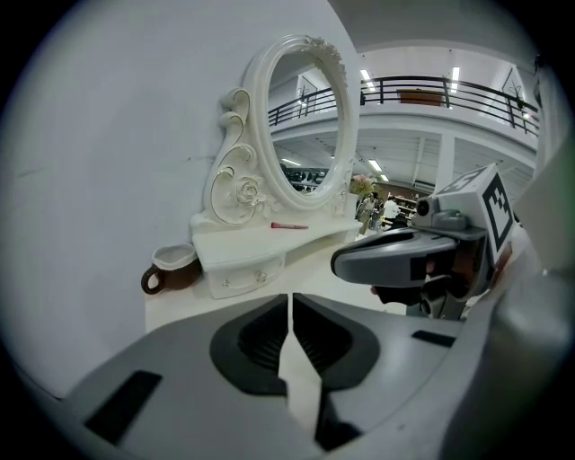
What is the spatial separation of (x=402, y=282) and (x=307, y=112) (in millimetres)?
4254

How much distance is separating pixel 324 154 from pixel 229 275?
11.534ft

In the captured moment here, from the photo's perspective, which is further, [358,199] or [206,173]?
[358,199]

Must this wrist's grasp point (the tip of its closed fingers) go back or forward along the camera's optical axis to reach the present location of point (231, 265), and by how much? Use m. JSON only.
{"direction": "forward", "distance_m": 0.087}

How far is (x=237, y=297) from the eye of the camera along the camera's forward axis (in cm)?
23.7

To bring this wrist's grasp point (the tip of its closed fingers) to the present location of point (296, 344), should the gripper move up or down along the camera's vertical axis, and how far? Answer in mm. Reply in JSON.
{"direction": "down", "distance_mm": 118}

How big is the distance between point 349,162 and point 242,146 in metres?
0.575

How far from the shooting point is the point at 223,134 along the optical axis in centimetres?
25.2

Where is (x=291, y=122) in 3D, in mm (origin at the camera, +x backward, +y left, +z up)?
(-3111, -102, 2937)

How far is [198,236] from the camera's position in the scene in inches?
10.11

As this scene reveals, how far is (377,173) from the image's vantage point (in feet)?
11.344

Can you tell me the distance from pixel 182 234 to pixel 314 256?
387 mm

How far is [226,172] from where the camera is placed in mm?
259

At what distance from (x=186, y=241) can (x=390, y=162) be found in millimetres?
4791

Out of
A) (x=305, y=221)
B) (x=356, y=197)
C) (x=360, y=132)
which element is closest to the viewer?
(x=305, y=221)

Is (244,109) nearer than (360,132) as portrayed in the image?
Yes

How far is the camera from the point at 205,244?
23.3cm

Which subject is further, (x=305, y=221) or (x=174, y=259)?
(x=305, y=221)

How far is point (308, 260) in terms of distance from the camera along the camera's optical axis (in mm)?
418

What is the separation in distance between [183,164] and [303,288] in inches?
14.77

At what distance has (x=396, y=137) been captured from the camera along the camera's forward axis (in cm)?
200.6

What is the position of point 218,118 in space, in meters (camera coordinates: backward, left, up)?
(-0.230, 0.154, 0.250)

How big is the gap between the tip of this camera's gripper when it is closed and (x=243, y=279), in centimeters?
15.8

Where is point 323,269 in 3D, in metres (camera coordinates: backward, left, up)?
(-0.378, -0.105, -0.116)

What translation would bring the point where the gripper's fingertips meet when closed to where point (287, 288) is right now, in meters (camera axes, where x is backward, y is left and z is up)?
(-0.176, 0.010, -0.077)

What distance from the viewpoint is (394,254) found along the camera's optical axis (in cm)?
7.0

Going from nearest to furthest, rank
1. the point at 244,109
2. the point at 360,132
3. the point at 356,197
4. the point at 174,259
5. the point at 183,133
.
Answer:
the point at 183,133 < the point at 244,109 < the point at 174,259 < the point at 356,197 < the point at 360,132
